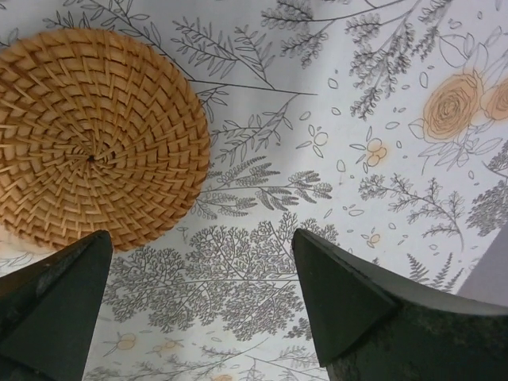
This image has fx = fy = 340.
the woven coaster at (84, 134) distance from fingertips: 68 millimetres
